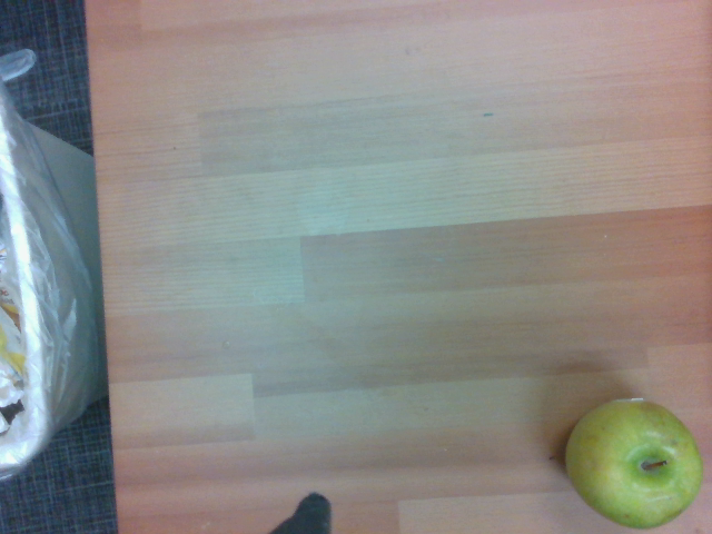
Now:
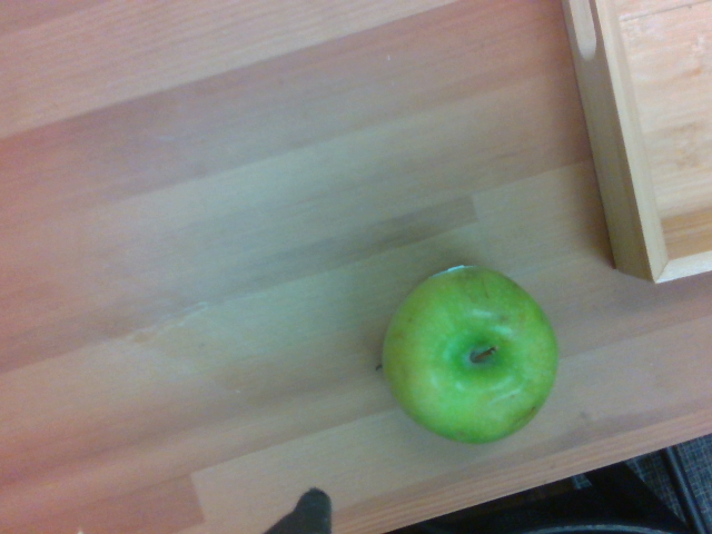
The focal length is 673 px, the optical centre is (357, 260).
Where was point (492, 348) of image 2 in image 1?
[663, 461]
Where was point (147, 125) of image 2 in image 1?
[426, 246]
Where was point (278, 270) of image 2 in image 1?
[493, 368]
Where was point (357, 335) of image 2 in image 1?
[541, 429]
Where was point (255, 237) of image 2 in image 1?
[482, 340]
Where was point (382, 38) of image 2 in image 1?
[602, 222]
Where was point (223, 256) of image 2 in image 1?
[456, 348]
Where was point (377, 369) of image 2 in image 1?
[550, 459]
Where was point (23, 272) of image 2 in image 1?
[318, 327]
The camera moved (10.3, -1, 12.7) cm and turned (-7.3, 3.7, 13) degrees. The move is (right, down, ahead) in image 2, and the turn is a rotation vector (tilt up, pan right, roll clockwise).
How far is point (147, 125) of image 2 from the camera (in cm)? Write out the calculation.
In image 1: (426, 246)
Lens distortion: small
Corrected for the turn = (426, 246) rotated by (7.3, -3.7, -13) degrees = (368, 150)
Disparity in x = 368 - 147 = 221 px
Pixels from centre = 368 - 357 = 11 px
Depth = (focal length * move right - pixels from centre * move ahead) / disparity = (673 * 10.3 - 11 * 12.7) / 221 = (6931.9 - 139.7) / 221 = 6792.2 / 221 = 30.7 cm
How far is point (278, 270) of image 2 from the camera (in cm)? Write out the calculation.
In image 1: (493, 368)
Lens distortion: small
Corrected for the turn = (493, 368) rotated by (7.3, -3.7, -13) degrees = (458, 254)
Disparity in x = 458 - 278 = 180 px
Pixels from centre = 458 - 357 = 101 px
Depth = (focal length * move right - pixels from centre * move ahead) / disparity = (673 * 10.3 - 101 * 12.7) / 180 = (6931.9 - 1282.7) / 180 = 5649.2 / 180 = 31.4 cm
